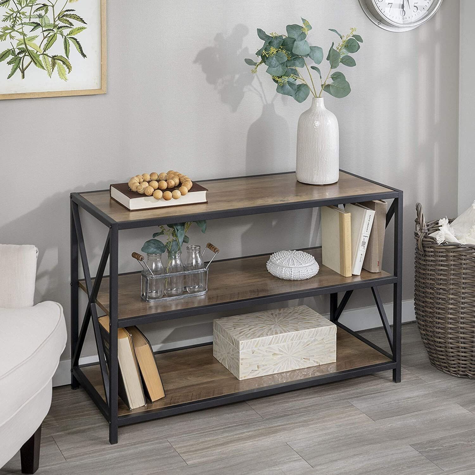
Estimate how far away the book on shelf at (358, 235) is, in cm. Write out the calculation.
Opposite edges: (358, 204), (358, 275)
True size ≈ 25.8 cm
Size in the image = 275 - 204 = 71 px
Focal length ≈ 670 px
Depth = focal length × true size / size in the image = 670 × 25.8 / 71 = 243.5 cm
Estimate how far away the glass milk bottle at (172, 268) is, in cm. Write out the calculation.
Opposite edges: (174, 252), (174, 296)
True size ≈ 14.7 cm
Size in the image = 296 - 252 = 44 px
Depth = focal length × true size / size in the image = 670 × 14.7 / 44 = 223.8 cm
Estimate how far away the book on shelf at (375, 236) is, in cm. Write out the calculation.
Opposite edges: (373, 200), (373, 272)
True size ≈ 26.2 cm
Size in the image = 272 - 200 = 72 px
Depth = focal length × true size / size in the image = 670 × 26.2 / 72 = 243.8 cm
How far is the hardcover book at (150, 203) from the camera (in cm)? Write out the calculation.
Opposite edges: (110, 196), (206, 196)
True size ≈ 30.6 cm
Size in the image = 206 - 110 = 96 px
Depth = focal length × true size / size in the image = 670 × 30.6 / 96 = 213.6 cm
